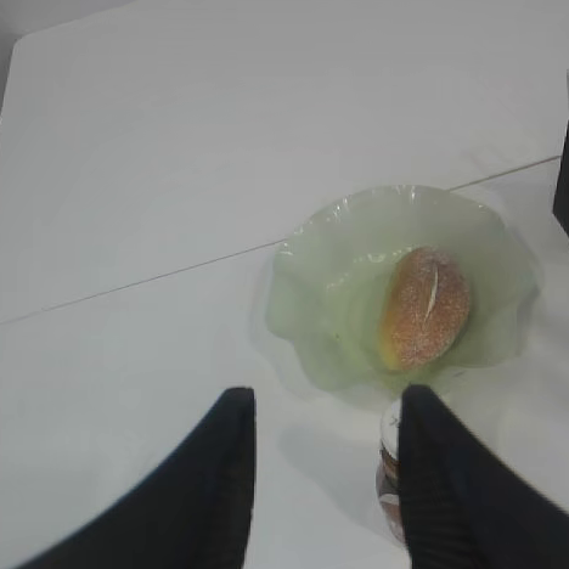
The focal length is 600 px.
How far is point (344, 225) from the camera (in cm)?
55.8
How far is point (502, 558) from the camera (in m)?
0.07
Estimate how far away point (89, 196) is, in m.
0.72
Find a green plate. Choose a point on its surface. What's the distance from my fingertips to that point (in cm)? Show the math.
Where the fingertips would meet: pixel (326, 429), depth ~ 12.0 cm
Green plate: pixel (333, 266), depth ~ 55.8 cm
Ahead = object depth - fingertip depth = 55.8 - 12.0 = 43.8 cm
Right of the fingertips ~ 1.5 cm
Down from the fingertips ~ -3.7 cm
Straight-line distance = sqrt(ahead**2 + right**2 + down**2) = sqrt(43.8**2 + 1.5**2 + (-3.7)**2) = 44.0 cm
